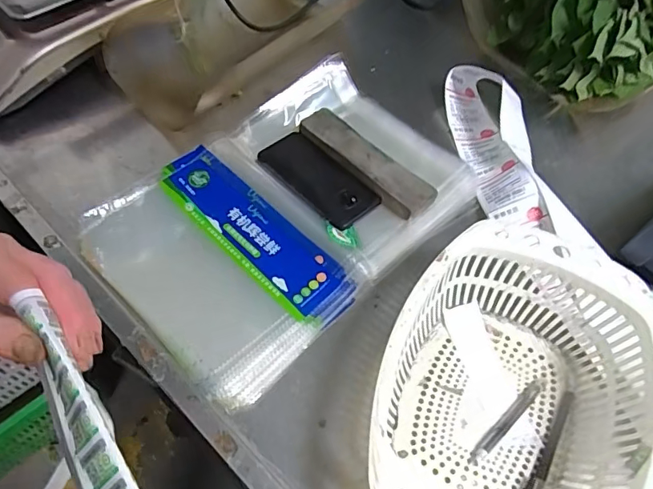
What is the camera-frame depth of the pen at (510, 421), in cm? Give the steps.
Edges: (540, 382), (471, 462)
True span across the line of sight ~ 10.1 cm
Span in the image = sqrt((540 - 471)**2 + (462 - 382)**2) = 106 px
Focal length ~ 490 px
Distance from the camera = focal length * true span / span in the image = 490 * 10.1 / 106 = 46.7 cm
